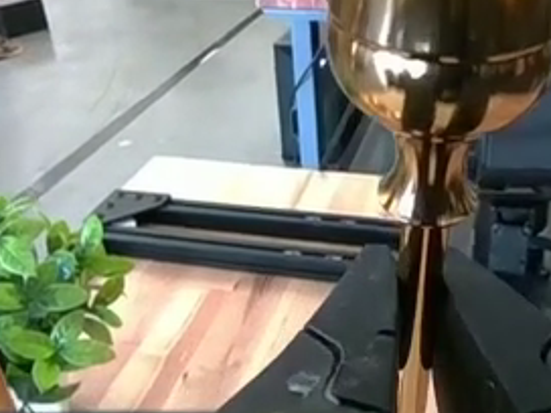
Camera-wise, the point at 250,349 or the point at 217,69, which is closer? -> The point at 250,349.
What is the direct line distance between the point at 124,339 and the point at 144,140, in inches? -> 91.5 inches.
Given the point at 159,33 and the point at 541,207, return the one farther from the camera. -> The point at 159,33.
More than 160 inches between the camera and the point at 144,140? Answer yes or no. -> No.
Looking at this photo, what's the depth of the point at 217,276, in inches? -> 22.6 inches.
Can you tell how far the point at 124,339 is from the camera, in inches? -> 20.4 inches.
